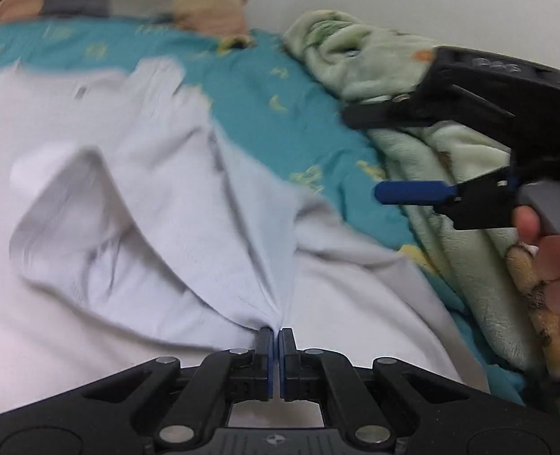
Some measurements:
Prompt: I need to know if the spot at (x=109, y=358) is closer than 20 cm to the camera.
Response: yes

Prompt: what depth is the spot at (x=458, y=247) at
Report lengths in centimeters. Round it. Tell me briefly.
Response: The camera is 34 cm from the spot at (x=458, y=247).

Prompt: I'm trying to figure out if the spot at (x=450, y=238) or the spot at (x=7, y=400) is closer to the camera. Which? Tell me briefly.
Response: The spot at (x=7, y=400), it seems.

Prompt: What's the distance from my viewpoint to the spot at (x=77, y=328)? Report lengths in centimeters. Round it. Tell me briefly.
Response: 14 cm from the camera.

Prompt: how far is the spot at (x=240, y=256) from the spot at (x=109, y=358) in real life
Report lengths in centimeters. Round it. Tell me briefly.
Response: About 9 cm.

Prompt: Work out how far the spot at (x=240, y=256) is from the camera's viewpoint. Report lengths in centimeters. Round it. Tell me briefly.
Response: About 19 cm from the camera.

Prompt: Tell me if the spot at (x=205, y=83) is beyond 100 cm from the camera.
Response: no

